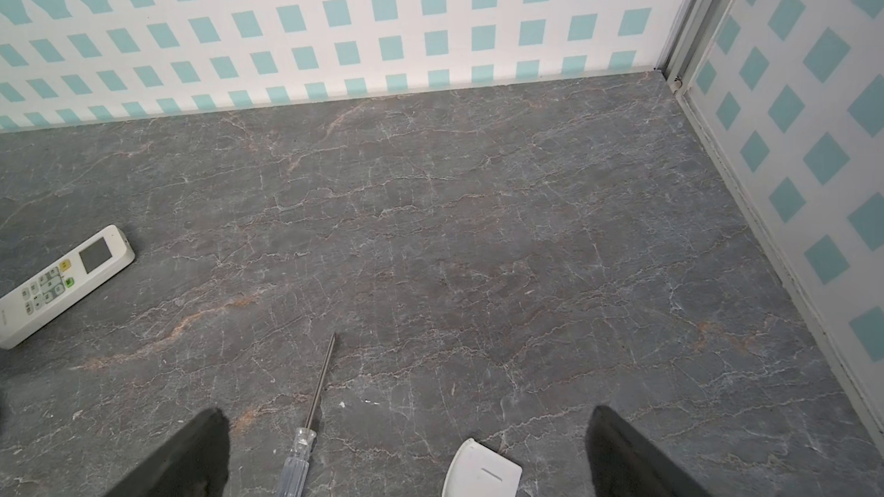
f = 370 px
Estimate how much forward motion is left before the fingertips draw level with the remote at (98,259). [centimeters] Just the number.
26.8

Gripper needs to face the screwdriver at (296,463). What's the shift across and up/down in centimeters?
7.7 left; 17.7 down

In this image, how far are the gripper's fingertips from the thin shaft at (325,360) in centimeters? Just the number.
22.4

4.8 cm forward along the gripper axis — would that still leave it short of the screwdriver at (296,463)? Answer yes or no.
yes

The remote at (98,259) is on the left or the right of the end effector?
left

